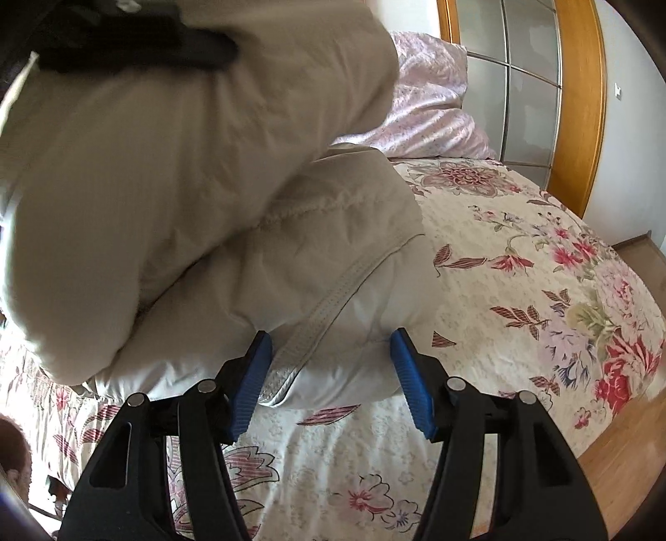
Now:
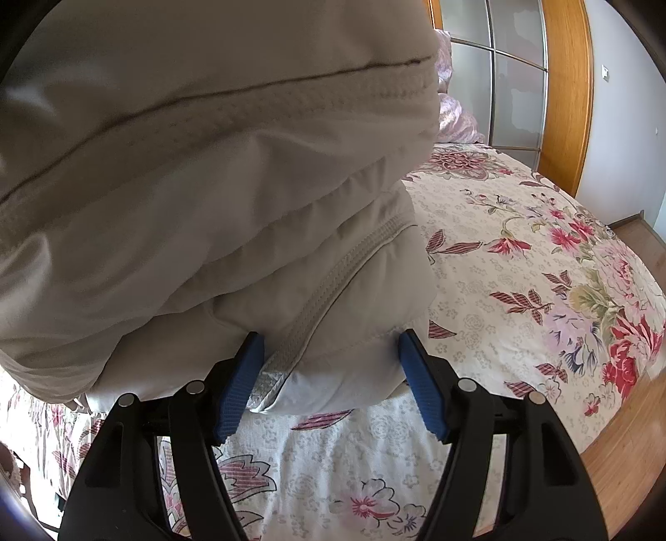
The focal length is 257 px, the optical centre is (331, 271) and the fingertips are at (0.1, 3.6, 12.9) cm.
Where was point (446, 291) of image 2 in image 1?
[449, 303]
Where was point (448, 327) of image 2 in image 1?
[448, 337]
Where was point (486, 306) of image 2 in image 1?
[486, 320]
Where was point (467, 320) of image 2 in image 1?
[467, 332]
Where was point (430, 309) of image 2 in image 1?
[434, 320]
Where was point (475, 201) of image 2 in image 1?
[482, 217]
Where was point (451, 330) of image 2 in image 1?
[451, 340]
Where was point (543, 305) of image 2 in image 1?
[541, 321]
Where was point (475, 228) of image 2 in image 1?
[480, 244]
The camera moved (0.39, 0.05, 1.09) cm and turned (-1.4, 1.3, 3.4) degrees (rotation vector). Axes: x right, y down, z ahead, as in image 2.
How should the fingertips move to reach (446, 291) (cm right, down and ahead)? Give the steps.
In image 1: (449, 303)
Lens distortion: small
Without the rotation = (449, 303) rotated by (1.4, -1.3, -3.4) degrees = (443, 290)
Shift in x = 443 - 446 = -3 px, too small to triangulate
Depth ≈ 17.0 cm
Right of the camera ≈ 8.1 cm
Down from the camera ≈ 1.4 cm
Offset = (right, down, depth) - fingertips = (8.1, 1.4, 17.0) - (0.1, 3.6, 12.9) = (8.0, -2.2, 4.1) cm
Between the fingers? no
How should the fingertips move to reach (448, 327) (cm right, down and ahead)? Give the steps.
In image 1: (448, 337)
Lens distortion: too large to triangulate
Depth ≈ 14.9 cm
Right of the camera ≈ 7.4 cm
Down from the camera ≈ 3.6 cm
Offset = (right, down, depth) - fingertips = (7.4, 3.6, 14.9) - (0.1, 3.6, 12.9) = (7.3, 0.0, 2.0) cm
Between the fingers? no
